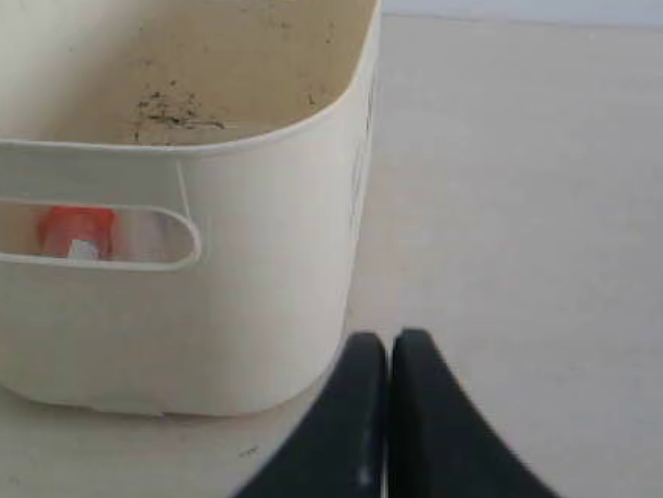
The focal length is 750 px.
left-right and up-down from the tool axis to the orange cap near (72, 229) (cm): 16.3 left; 8.8 down
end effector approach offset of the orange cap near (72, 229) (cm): 26.1
